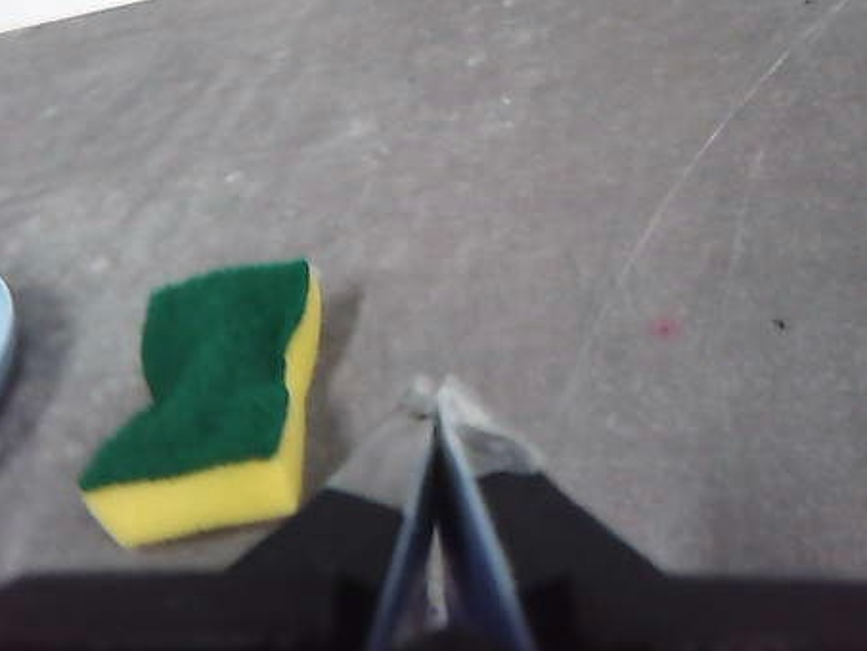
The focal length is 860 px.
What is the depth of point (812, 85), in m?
0.402
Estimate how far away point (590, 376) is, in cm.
29.5
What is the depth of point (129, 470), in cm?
26.7
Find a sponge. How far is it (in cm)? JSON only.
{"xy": [207, 458], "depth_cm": 26.3}
